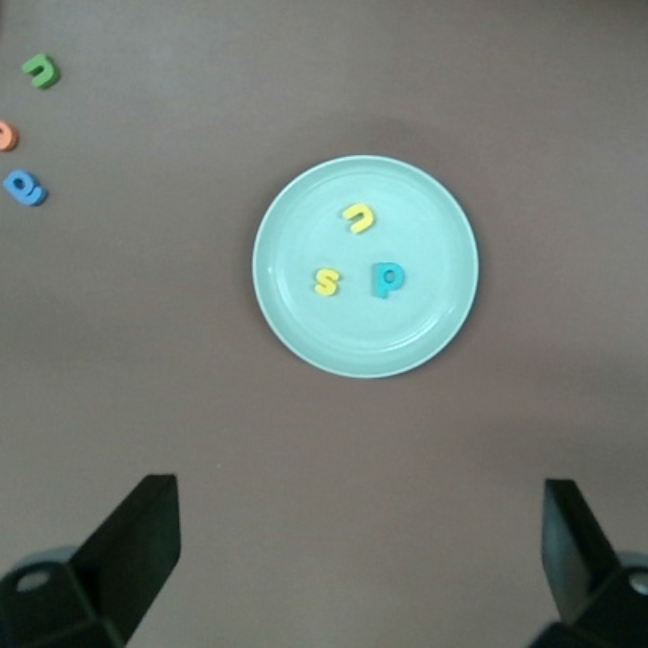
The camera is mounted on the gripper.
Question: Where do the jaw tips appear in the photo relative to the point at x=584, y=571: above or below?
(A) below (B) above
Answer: B

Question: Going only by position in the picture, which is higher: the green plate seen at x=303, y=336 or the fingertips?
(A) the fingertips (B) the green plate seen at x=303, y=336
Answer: B

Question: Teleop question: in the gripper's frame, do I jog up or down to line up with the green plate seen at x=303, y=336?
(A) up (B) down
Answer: B

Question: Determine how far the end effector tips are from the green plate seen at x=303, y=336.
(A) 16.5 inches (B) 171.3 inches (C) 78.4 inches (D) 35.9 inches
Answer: A

